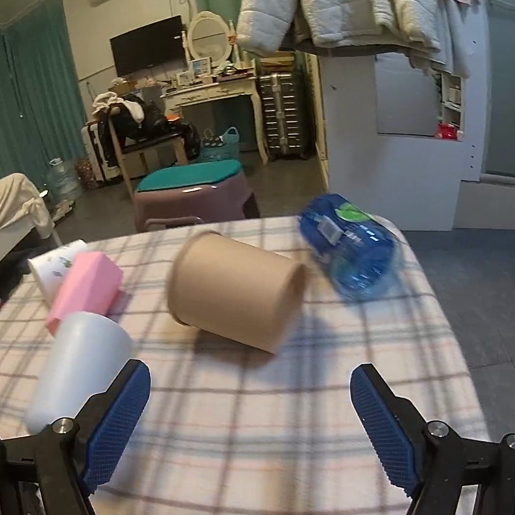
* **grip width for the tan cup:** 73mm
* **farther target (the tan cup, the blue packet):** The blue packet
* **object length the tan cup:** 112mm
